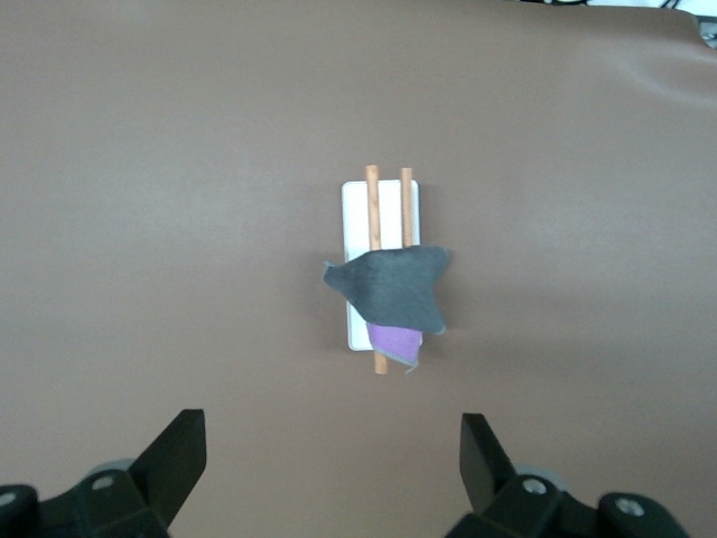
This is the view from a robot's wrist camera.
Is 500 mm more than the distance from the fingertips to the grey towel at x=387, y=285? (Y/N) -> Y
